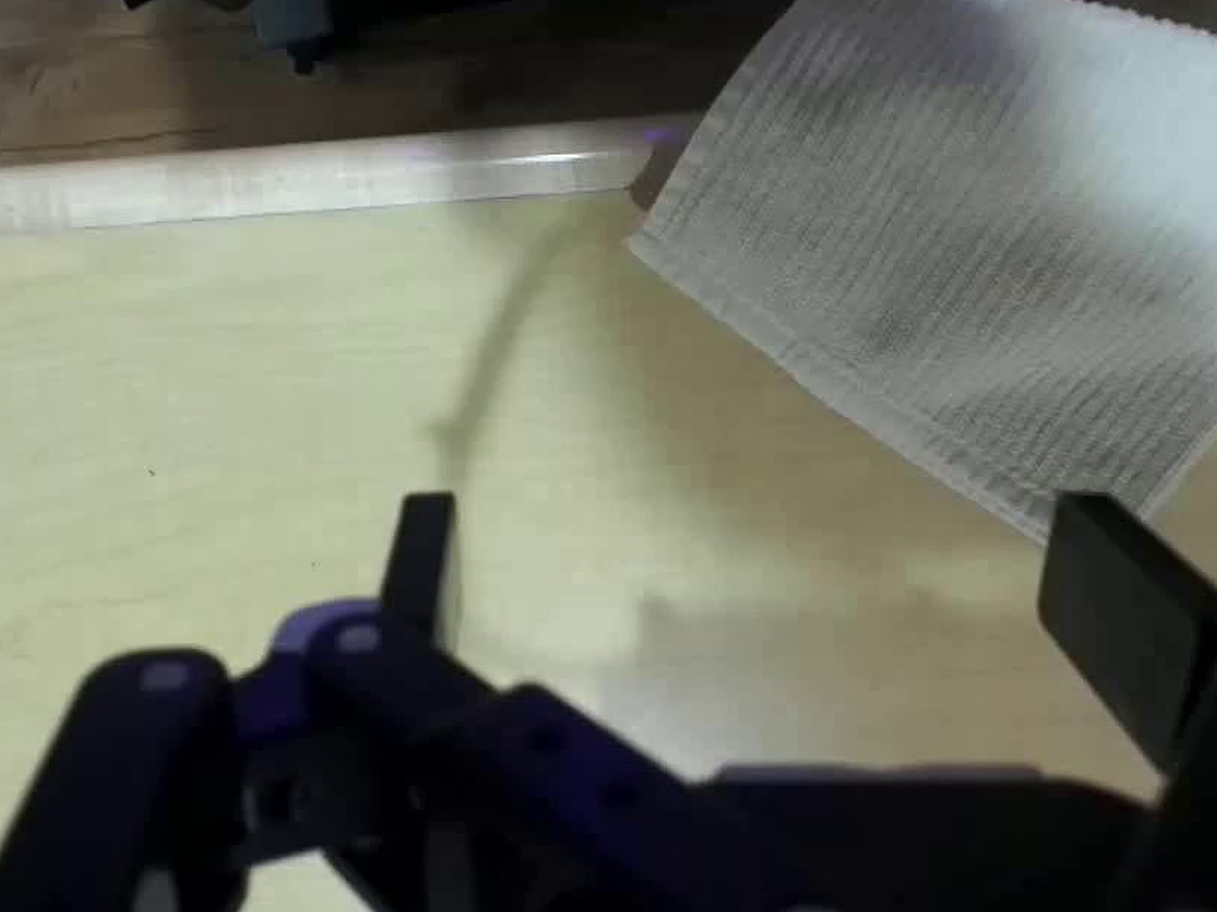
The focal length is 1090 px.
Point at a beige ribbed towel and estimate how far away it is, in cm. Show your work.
Pixel: (1027, 204)
Edge pixels: (876, 435), (1153, 23)
Size in pixels = √((1153 − 876)² + (435 − 23)²) = 496 px
Real size ≈ 17.2 cm
Depth = focal length × real size ÷ size in pixels = 1090 × 17.2 ÷ 496 = 37.8 cm
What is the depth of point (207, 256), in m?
0.428
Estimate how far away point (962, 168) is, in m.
0.382
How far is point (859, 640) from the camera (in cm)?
44.4
